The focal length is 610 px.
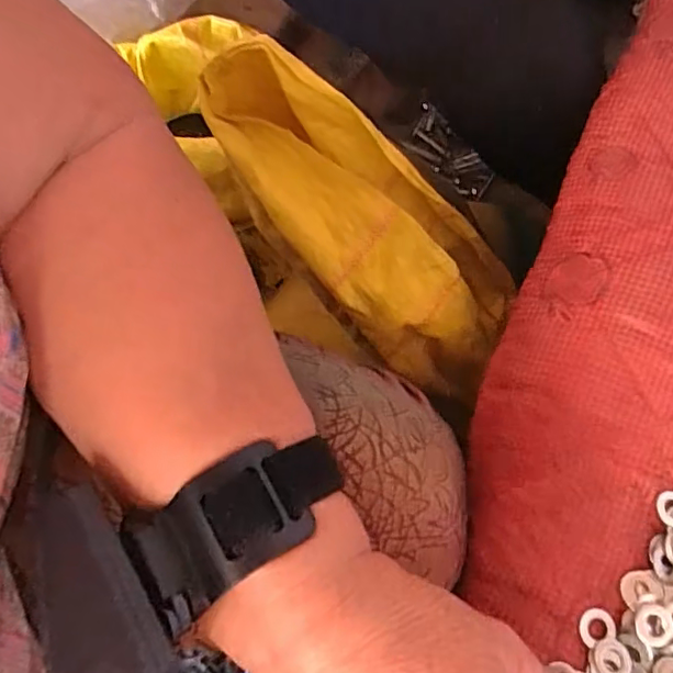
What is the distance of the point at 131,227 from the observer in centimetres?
24.3

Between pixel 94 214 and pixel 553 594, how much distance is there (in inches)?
9.66

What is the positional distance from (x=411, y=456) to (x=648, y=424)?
11.8cm

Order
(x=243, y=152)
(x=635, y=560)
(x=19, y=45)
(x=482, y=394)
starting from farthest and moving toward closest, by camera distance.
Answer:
(x=243, y=152)
(x=482, y=394)
(x=635, y=560)
(x=19, y=45)

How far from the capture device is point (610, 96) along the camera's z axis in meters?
0.352

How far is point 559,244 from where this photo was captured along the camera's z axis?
0.336 meters

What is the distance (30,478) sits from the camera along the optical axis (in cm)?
27.3

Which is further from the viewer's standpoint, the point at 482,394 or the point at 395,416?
the point at 482,394

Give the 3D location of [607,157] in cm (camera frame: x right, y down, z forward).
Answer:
(16.3, -10.8, 33.8)

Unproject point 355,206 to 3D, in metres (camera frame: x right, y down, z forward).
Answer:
(0.014, -0.085, 0.385)

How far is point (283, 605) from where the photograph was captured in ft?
0.673

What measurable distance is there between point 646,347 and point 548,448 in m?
0.070

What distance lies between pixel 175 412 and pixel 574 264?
21.9cm

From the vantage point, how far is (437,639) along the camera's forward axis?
201 mm

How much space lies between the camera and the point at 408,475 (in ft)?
0.869

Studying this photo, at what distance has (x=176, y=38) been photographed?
0.612 metres

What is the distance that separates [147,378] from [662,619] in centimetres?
23.1

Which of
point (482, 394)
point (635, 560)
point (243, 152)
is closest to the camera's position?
point (635, 560)

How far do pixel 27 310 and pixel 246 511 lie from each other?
0.113 meters

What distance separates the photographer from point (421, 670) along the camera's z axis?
0.194 meters

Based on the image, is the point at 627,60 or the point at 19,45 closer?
the point at 19,45

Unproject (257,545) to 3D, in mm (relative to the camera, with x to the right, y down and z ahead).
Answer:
(-23, 63, 206)

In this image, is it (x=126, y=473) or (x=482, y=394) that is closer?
(x=126, y=473)
